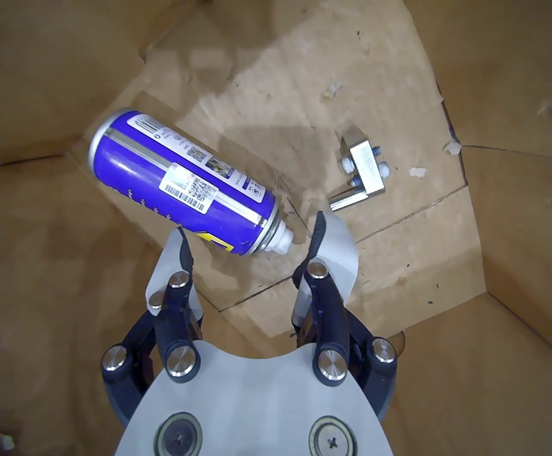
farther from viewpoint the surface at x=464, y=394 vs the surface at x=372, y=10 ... surface at x=464, y=394
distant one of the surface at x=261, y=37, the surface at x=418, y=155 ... surface at x=418, y=155
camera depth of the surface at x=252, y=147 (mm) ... 135
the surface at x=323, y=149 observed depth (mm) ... 132
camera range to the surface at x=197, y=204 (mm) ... 115
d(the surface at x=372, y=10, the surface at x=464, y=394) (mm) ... 254
